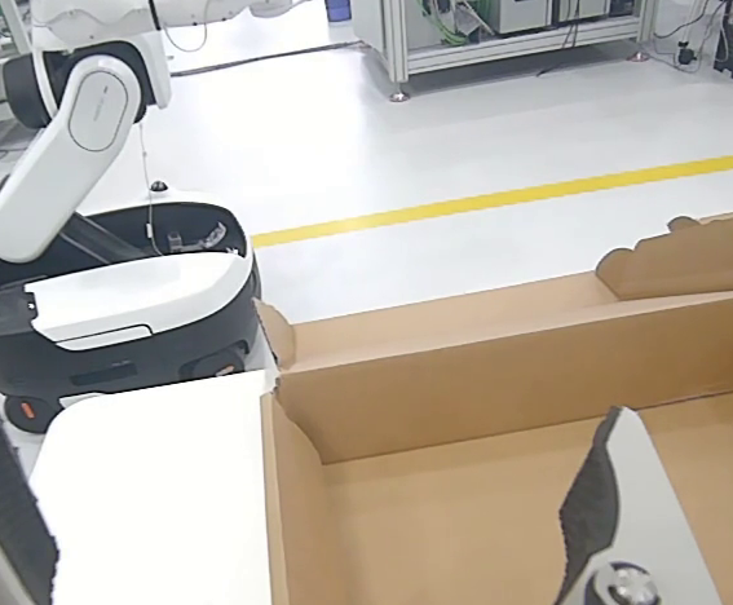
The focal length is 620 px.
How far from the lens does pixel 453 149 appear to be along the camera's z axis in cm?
256.3

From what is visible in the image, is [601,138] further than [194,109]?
No

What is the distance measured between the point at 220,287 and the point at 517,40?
2336 mm

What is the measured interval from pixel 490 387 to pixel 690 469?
120 millimetres

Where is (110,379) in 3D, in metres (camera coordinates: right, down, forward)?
(-0.563, 0.166, 1.303)

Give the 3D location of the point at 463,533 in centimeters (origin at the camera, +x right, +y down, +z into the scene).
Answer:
(5.5, 12.8, 34.0)

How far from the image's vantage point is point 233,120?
3130 millimetres

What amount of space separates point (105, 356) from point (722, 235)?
115.6 cm

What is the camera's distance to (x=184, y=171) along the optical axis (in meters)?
2.715

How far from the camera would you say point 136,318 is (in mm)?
1266

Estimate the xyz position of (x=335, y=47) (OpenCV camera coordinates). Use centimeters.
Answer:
(-19.7, -155.3, 397.6)

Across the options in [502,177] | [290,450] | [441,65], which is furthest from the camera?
[441,65]

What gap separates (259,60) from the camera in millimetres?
3922

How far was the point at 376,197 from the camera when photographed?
2.318 meters

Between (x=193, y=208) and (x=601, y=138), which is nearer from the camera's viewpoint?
(x=193, y=208)

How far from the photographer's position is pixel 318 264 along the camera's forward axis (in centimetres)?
198.3

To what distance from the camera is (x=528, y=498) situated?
0.358m

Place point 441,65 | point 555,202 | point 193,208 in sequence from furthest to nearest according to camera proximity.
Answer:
point 441,65, point 555,202, point 193,208

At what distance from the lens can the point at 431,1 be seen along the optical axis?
3.081 m

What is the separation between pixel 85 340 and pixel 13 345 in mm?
162

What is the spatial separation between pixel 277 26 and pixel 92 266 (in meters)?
3.478

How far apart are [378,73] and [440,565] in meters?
3.425
